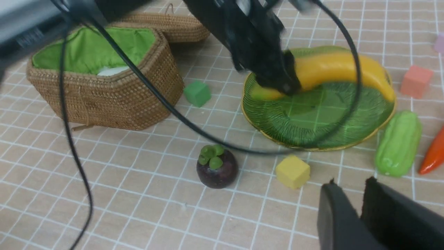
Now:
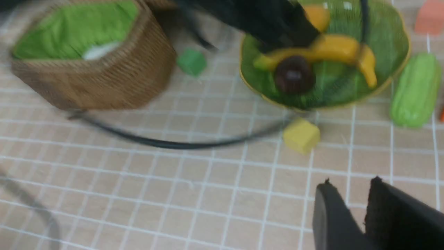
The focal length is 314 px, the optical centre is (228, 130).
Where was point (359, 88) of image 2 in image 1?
[348, 135]
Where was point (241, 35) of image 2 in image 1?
[245, 75]
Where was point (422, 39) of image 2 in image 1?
[406, 99]
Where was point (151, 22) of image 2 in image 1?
[166, 51]
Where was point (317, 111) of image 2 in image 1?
[309, 152]
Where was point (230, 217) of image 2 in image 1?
[218, 242]
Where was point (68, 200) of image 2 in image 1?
[60, 209]
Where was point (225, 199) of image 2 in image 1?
[215, 224]
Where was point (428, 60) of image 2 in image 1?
[411, 118]
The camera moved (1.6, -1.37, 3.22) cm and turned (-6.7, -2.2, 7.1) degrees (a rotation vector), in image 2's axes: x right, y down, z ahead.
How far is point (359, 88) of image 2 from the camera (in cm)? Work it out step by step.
In image 1: (348, 135)
Lens distortion: small
Without the rotation = (348, 135) rotated by (6.7, 2.2, -7.1) degrees = (360, 82)
Shift in y = 82 - 88 = -6 px, too small to triangulate
Estimated depth ≈ 46.1 cm
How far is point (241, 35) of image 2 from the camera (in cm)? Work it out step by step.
In image 1: (245, 75)
Lens distortion: small
Without the rotation = (245, 75) rotated by (6.7, 2.2, -7.1) degrees = (248, 34)
Shift in x = 248 - 241 = 7 px, too small to triangulate
Estimated depth ≈ 59.4 cm
